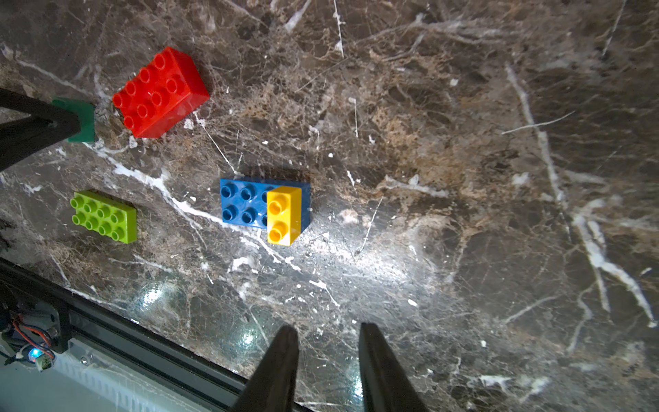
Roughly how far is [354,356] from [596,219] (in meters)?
0.190

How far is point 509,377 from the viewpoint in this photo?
6.76 inches

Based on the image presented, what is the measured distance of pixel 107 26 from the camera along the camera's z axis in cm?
18.5

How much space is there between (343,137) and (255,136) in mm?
68

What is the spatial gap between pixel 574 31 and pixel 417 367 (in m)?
0.227

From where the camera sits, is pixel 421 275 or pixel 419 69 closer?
pixel 419 69

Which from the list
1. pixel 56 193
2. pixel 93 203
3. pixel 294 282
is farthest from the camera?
pixel 56 193

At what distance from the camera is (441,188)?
15.3cm

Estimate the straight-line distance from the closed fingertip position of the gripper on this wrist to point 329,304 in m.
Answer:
0.103

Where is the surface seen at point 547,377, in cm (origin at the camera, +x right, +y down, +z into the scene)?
(15.7, 11.5, 16.5)

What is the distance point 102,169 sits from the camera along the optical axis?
0.220 m

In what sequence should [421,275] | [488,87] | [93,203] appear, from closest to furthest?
[488,87] < [421,275] < [93,203]

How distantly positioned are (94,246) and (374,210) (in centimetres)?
29.9

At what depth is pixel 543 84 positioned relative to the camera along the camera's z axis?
0.129 m

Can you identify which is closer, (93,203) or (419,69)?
(419,69)

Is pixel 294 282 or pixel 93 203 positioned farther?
pixel 93 203

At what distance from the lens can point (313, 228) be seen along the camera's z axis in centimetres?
18.2

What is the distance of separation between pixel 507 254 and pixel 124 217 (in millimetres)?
316

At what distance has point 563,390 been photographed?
164mm

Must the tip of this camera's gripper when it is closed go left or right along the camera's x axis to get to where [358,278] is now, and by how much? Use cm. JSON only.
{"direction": "right", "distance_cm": 2.3}

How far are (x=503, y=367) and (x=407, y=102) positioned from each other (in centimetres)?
19.2

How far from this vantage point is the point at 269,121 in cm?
17.0

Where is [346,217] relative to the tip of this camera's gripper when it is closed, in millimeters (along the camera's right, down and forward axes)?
(13, -42, 78)

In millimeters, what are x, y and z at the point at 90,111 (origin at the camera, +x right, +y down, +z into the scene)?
(-212, -78, 204)

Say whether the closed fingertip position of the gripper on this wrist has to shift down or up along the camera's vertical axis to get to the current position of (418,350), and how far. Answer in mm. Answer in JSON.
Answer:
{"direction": "down", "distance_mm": 58}

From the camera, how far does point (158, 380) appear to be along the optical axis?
27.0 cm

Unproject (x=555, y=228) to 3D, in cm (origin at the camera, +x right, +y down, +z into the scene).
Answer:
(14.1, 1.4, 14.3)
